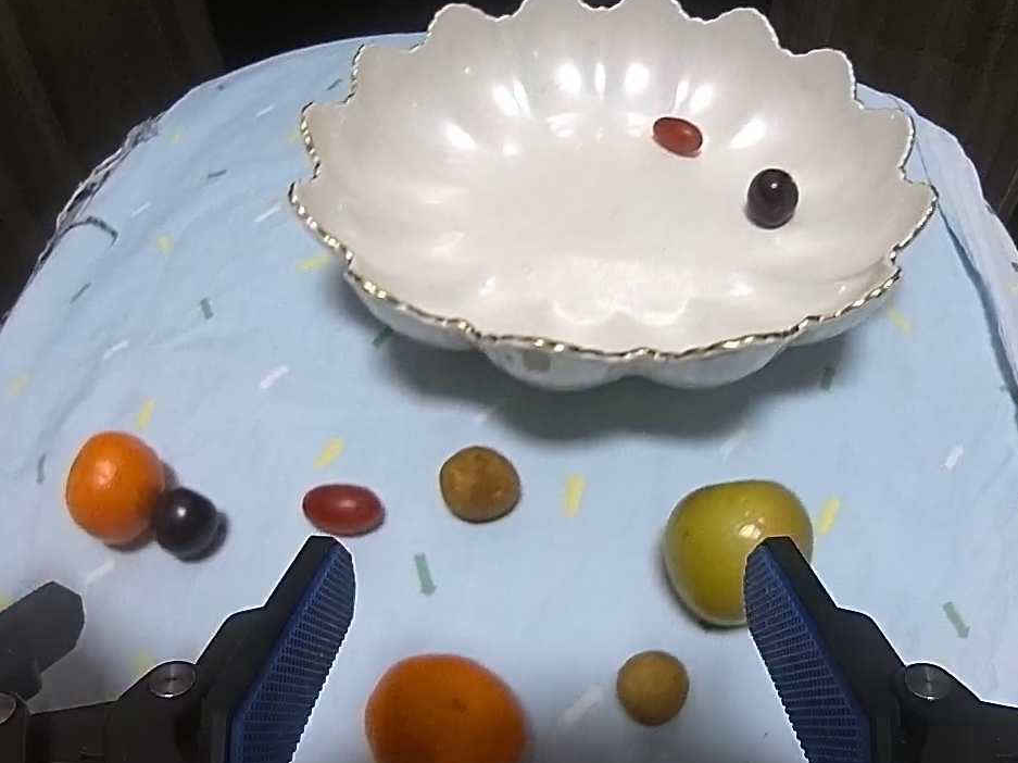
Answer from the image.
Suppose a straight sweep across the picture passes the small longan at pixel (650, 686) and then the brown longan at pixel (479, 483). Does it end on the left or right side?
left
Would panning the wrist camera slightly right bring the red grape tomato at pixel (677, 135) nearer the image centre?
yes
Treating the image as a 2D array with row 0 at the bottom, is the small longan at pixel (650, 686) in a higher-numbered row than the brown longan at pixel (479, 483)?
no
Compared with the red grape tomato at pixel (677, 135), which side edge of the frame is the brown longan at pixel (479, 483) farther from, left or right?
right
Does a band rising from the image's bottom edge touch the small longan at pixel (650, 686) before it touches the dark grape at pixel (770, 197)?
yes
